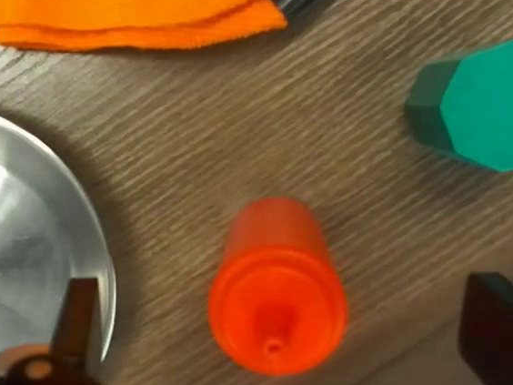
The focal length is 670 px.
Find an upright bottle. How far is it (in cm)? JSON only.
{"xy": [279, 301], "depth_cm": 17.4}
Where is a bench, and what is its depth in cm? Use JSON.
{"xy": [165, 126], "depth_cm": 25.5}
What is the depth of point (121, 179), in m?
0.261
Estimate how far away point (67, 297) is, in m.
0.141
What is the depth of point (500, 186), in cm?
24.6
